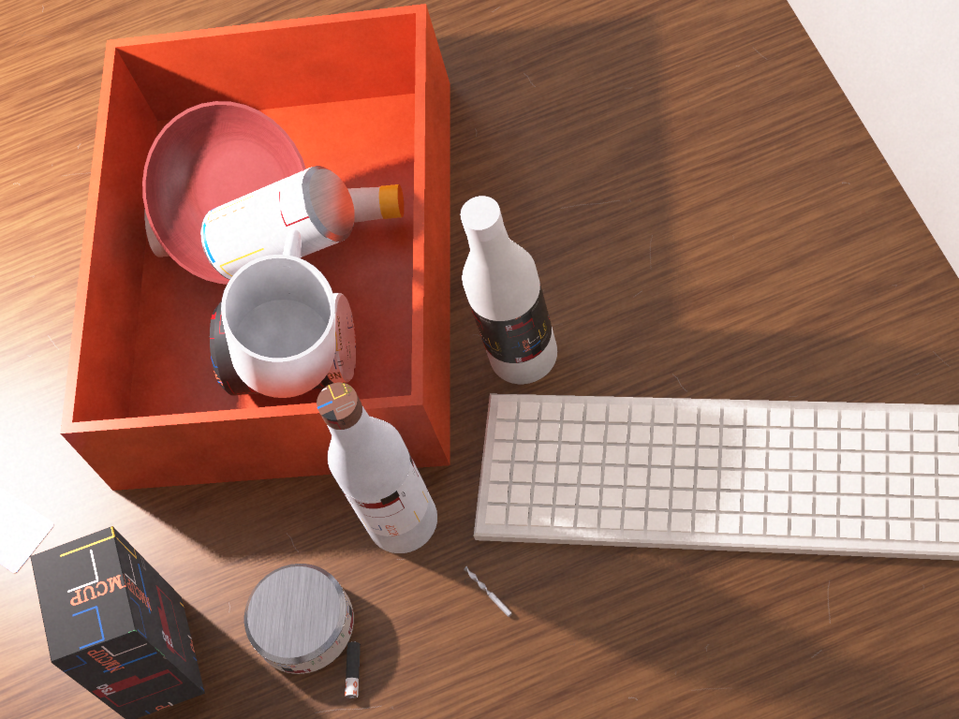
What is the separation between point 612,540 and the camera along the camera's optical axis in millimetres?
1353

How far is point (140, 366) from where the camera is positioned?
1.514 meters

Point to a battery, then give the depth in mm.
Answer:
(352, 670), 1341 mm

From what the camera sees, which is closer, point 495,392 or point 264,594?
point 264,594

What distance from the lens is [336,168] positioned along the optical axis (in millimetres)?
1579

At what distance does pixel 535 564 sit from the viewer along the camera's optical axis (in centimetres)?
136.8

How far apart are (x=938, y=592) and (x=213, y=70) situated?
0.803 metres

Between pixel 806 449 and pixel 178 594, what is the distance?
534 millimetres

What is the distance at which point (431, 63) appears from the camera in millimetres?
1502

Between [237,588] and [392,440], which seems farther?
[237,588]

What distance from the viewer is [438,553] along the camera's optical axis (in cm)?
138.7

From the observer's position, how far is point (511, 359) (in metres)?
1.404

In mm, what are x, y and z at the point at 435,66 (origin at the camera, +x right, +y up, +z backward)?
(-40, 267, -1528)

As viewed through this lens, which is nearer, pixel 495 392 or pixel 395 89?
pixel 495 392

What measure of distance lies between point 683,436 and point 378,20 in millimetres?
469

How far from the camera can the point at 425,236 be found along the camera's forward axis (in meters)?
1.396

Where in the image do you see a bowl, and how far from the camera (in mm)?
[210, 173], 1496 mm

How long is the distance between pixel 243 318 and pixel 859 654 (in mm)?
566

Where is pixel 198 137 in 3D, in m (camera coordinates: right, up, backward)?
(-0.249, 0.197, -1.482)
